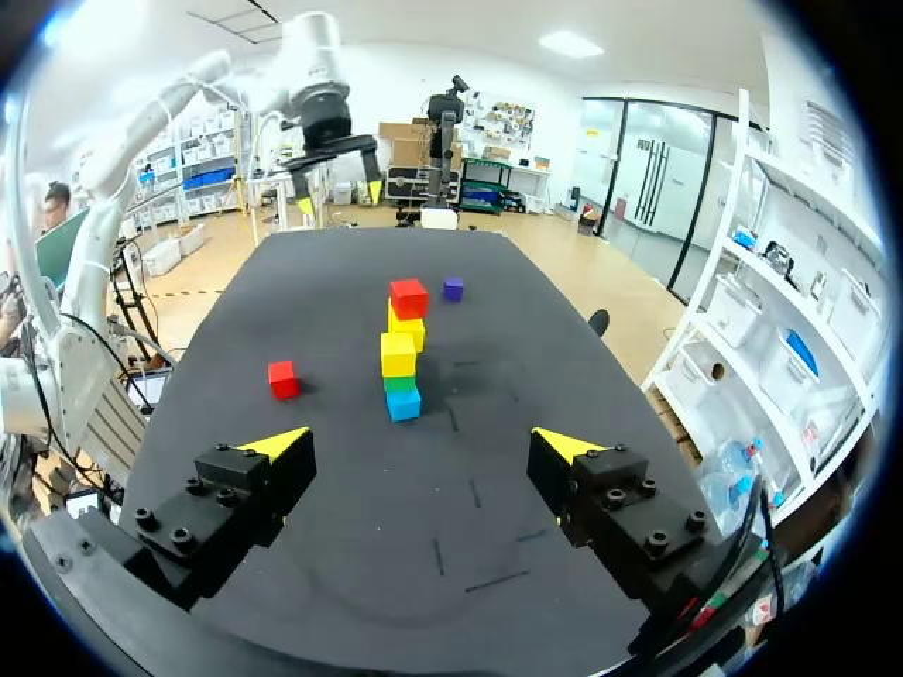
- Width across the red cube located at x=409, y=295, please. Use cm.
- Roughly 4 cm.
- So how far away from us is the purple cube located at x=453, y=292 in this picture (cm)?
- 50 cm.
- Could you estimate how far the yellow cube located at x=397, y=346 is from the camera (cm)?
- I'd say 27 cm.
